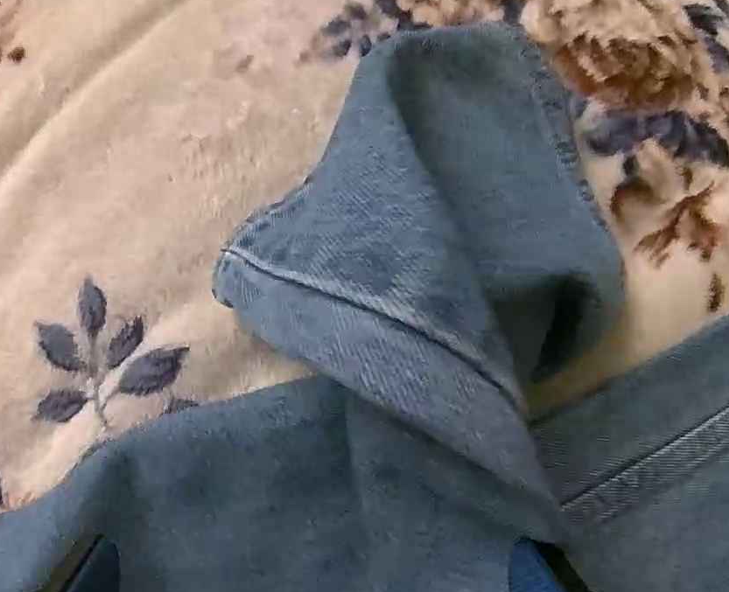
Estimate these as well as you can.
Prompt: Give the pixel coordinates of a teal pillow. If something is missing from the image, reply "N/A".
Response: N/A

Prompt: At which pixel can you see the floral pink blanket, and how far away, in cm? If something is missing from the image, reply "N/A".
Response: (53, 166), 17.6 cm

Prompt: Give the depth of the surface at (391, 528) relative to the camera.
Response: Around 13.0 cm.

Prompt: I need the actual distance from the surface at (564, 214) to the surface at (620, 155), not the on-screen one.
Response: Around 4.4 cm.

